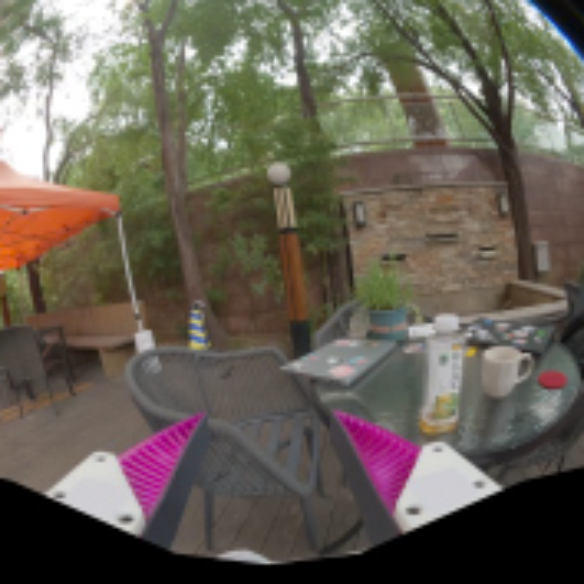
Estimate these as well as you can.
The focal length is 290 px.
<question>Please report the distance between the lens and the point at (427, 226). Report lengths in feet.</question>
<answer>10.9 ft.</answer>
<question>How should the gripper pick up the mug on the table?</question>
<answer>Grip it gently by the handle or sides and keep it upright in case there is liquid inside.</answer>
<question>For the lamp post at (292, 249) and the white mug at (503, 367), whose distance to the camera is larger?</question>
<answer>The lamp post.</answer>
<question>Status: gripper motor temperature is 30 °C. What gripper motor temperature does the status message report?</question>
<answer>30 °C</answer>
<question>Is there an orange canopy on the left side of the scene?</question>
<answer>Yes, an orange canopy is on the left.</answer>
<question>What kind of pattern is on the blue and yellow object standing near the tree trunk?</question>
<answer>Stripes</answer>
